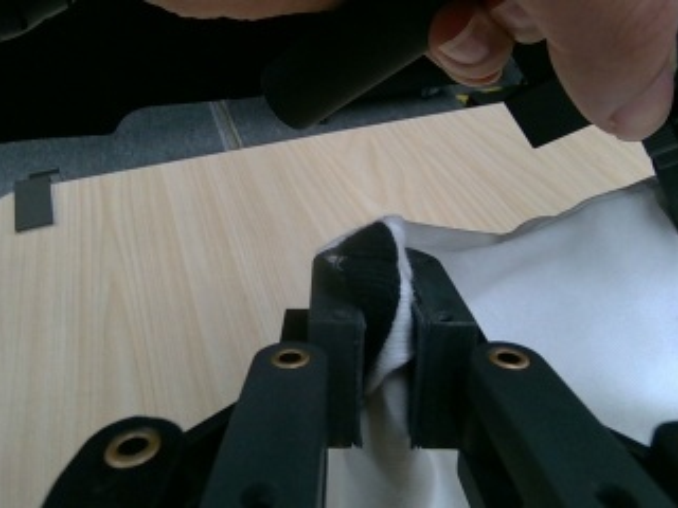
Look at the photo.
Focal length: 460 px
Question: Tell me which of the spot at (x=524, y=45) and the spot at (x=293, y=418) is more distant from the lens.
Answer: the spot at (x=524, y=45)

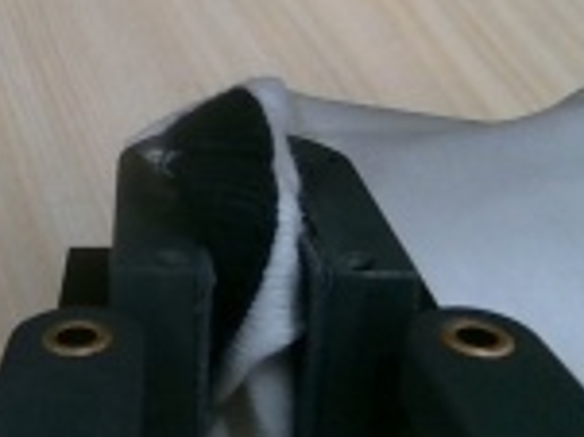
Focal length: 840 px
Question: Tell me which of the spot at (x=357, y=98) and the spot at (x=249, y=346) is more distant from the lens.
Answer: the spot at (x=357, y=98)

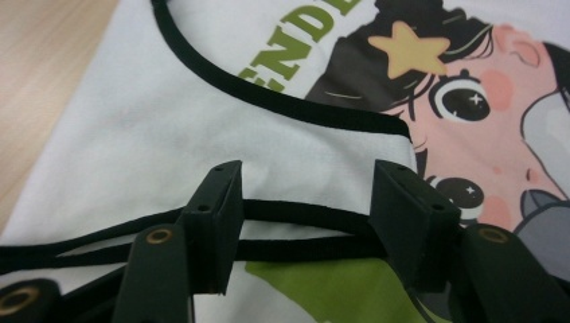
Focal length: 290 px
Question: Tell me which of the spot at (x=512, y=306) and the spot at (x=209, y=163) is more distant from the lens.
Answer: the spot at (x=209, y=163)

